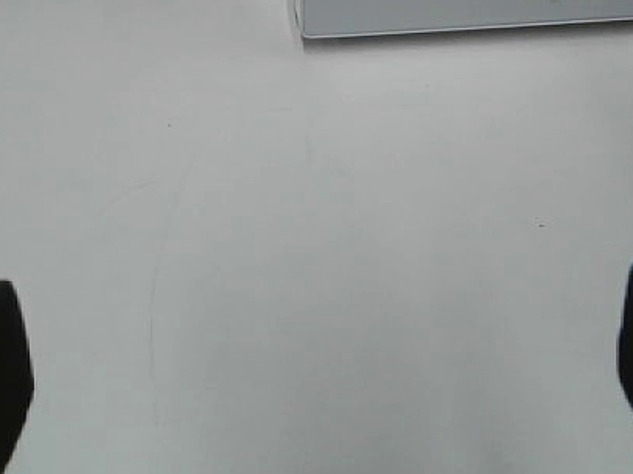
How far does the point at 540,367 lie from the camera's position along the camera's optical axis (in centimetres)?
38.7

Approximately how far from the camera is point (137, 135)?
1.565ft

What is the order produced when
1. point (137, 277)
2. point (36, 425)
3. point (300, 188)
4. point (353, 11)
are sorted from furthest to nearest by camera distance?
point (353, 11), point (300, 188), point (137, 277), point (36, 425)

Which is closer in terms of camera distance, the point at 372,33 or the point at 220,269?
the point at 220,269

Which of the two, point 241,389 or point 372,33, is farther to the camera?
point 372,33

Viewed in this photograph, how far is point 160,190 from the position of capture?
0.452 meters

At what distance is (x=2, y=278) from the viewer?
41.8 cm

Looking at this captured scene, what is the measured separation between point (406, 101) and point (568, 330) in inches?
7.03

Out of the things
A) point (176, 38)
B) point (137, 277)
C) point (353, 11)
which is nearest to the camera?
point (137, 277)

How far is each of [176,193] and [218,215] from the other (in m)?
0.030

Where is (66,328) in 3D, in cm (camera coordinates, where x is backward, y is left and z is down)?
(-40.1, 12.7, 4.6)

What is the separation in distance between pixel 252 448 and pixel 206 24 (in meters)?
0.307

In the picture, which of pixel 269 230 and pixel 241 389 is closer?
pixel 241 389

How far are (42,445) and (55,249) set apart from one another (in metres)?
0.109

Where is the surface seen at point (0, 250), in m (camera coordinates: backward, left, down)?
(-0.428, 0.173, 0.007)

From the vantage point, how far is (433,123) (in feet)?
1.580

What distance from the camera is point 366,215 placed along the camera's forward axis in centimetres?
44.1

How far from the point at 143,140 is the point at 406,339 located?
0.672ft

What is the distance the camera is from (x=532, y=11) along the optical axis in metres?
0.507

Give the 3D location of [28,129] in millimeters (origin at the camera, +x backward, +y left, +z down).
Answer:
(-480, 180, -67)

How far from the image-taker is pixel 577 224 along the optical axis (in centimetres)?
43.6

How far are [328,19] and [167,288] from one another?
0.206 meters

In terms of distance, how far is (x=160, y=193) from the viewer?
17.74 inches
